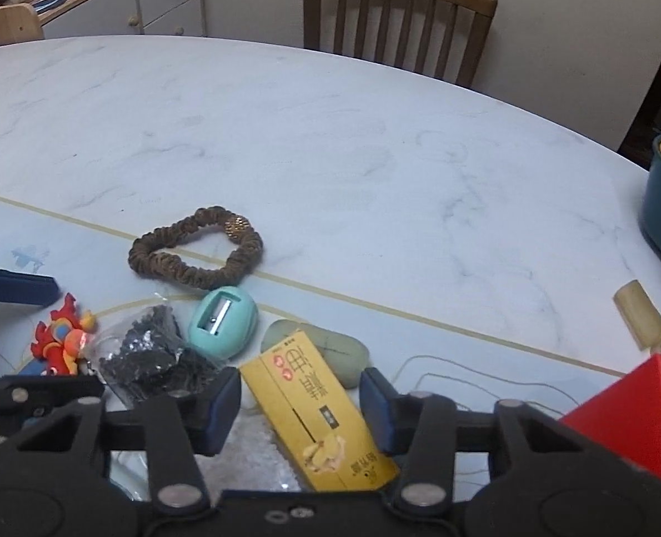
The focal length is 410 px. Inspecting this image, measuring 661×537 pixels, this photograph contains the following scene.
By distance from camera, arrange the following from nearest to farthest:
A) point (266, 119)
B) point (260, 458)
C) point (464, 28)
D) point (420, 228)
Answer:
point (260, 458)
point (420, 228)
point (266, 119)
point (464, 28)

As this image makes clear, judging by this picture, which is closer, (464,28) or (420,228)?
(420,228)

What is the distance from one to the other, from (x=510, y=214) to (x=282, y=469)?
0.783 ft

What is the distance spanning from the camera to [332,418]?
151mm

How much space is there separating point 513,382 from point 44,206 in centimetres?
34.0

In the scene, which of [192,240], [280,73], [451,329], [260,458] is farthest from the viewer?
[280,73]

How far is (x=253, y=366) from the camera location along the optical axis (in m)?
0.157

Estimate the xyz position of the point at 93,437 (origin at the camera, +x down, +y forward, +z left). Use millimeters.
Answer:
(33, 67, 46)

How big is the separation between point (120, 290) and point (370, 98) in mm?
280

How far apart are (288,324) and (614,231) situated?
28.9 centimetres

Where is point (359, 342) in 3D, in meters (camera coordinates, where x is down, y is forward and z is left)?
(0.036, 0.199, -0.014)

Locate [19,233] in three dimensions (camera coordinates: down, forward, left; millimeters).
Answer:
(-28, 239, 226)

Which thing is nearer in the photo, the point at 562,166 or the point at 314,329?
the point at 314,329

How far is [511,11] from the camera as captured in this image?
82.7cm

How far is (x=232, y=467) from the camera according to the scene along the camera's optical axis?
0.159 m

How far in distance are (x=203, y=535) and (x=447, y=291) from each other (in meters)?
0.215

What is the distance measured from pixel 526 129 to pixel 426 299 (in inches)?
9.95

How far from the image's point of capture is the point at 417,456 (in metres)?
0.069

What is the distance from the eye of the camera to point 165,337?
179mm

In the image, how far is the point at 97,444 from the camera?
67mm

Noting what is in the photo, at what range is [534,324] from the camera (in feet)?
0.764

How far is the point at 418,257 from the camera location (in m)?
0.255

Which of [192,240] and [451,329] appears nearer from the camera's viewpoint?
[451,329]
